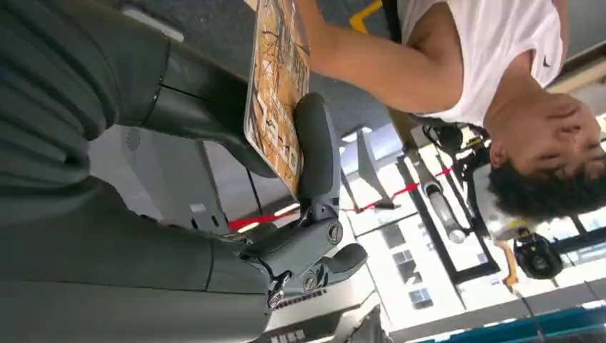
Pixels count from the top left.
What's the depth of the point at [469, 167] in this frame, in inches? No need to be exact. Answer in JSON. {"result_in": 65}
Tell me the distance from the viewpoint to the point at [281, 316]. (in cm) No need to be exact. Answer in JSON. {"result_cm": 564}
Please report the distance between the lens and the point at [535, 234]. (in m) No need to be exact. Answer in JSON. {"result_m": 1.49}
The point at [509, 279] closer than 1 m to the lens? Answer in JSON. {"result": false}
